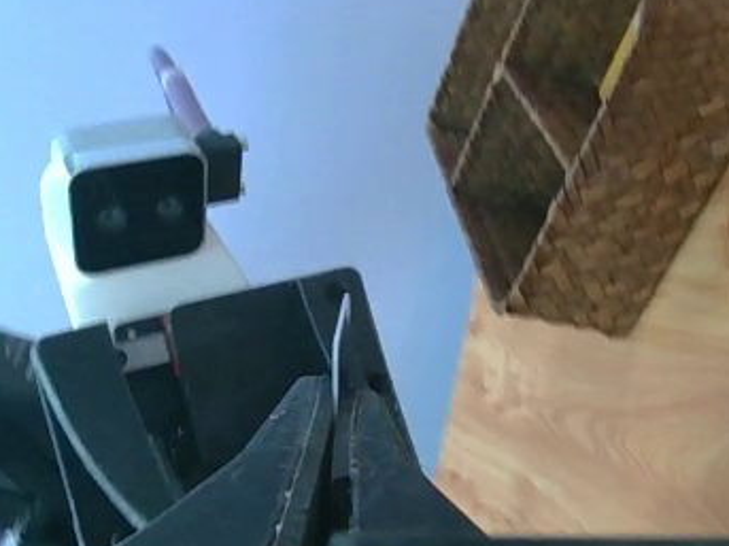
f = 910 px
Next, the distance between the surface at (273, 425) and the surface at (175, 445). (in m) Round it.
The distance is about 0.16 m.
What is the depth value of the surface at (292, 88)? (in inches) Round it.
Depth: 30 in.
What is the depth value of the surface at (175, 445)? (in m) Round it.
About 0.27 m.
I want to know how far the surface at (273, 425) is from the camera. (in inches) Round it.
It's 5 in away.
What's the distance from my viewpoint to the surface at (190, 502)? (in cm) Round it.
9 cm or so.
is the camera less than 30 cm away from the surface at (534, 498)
No.
